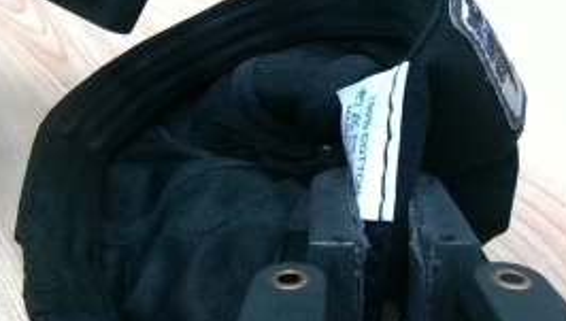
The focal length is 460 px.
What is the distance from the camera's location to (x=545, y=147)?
24.1 centimetres

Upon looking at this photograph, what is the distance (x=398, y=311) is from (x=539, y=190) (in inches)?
6.80

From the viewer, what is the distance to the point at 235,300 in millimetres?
167

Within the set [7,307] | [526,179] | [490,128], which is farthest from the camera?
[526,179]

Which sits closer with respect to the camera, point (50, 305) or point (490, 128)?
point (490, 128)

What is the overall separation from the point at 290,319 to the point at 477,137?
0.06 meters

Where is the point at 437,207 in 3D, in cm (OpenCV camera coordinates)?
(2.9, 0.9, 8.5)

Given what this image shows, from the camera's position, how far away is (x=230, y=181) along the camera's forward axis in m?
0.20

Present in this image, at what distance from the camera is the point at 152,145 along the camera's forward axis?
0.23 metres

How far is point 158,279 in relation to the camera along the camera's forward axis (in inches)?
6.99

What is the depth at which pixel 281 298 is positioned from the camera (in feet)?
0.21

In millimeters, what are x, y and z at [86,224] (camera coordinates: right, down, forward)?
(-82, 27, 202)

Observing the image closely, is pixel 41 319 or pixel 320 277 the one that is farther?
pixel 41 319

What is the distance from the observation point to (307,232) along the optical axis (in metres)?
0.09

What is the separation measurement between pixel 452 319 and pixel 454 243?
0.52 inches

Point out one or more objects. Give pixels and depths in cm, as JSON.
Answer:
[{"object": "white care label", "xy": [375, 139], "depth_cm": 9.3}]

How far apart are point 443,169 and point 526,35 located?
0.27 meters

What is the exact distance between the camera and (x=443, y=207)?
8.5cm
